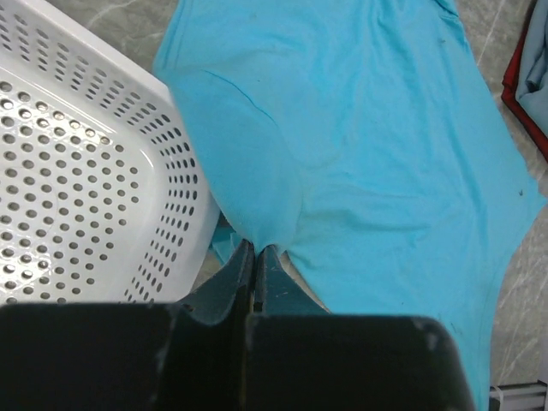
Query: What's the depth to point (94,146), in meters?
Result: roughly 0.265 meters
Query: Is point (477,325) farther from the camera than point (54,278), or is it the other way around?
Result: point (477,325)
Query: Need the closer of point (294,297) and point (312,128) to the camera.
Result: point (294,297)
